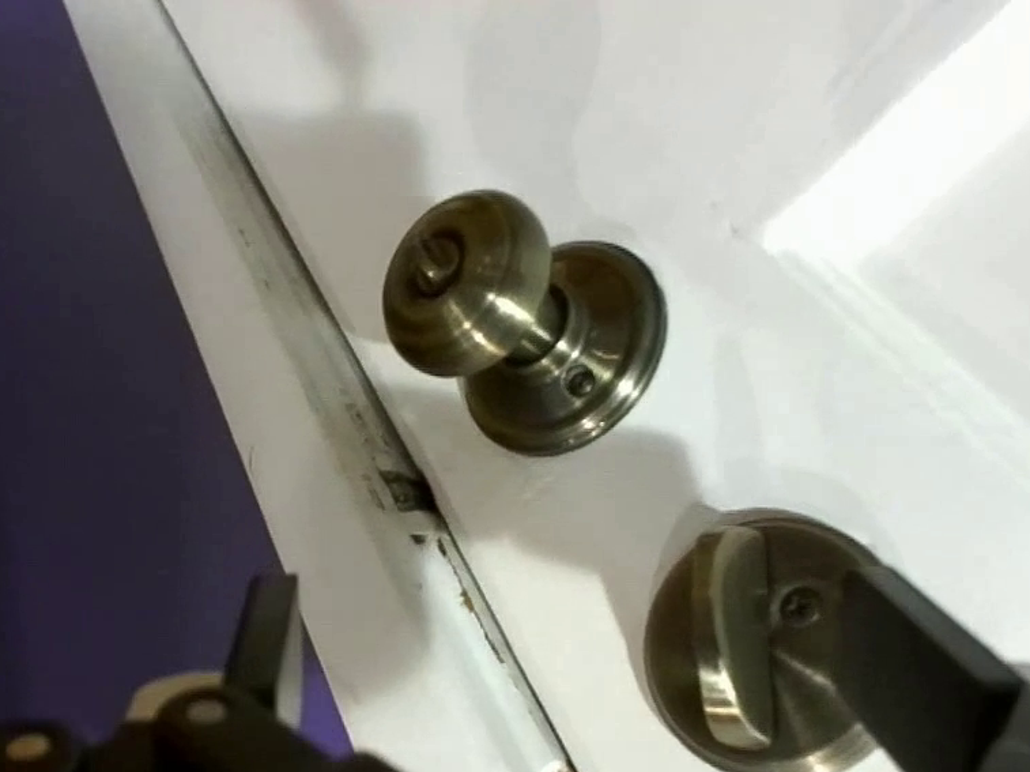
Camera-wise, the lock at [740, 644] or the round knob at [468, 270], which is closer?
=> The lock is nearer.
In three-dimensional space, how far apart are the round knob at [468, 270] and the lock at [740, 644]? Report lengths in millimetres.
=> Around 114 mm.
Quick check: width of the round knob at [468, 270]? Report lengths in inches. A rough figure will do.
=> 2 in
